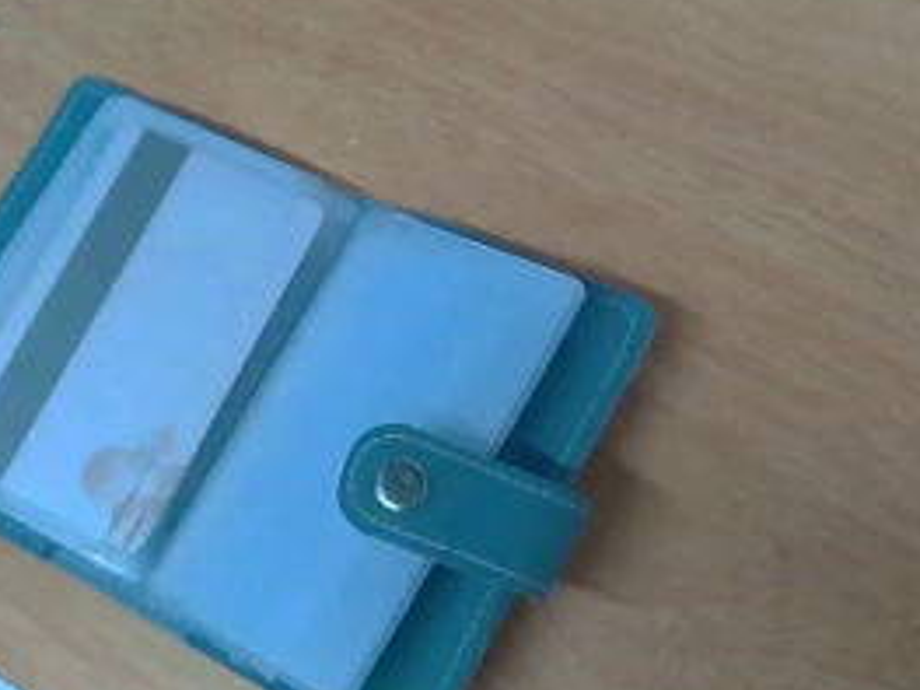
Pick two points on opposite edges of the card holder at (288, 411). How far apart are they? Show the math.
True size ~ 9.9 cm
Edge pixels: (142, 610), (377, 204)
Size in pixels = sqrt((377 - 142)**2 + (610 - 204)**2) = 469 px
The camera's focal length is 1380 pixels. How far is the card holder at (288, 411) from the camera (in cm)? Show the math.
Distance from the camera = focal length * true size / size in pixels = 1380 * 9.9 / 469 = 29.1 cm
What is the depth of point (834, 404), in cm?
28.4
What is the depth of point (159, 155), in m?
0.310
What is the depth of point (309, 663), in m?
0.257
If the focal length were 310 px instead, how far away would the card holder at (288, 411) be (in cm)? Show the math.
Distance from the camera = focal length * true size / size in pixels = 310 * 9.9 / 469 = 6.5 cm
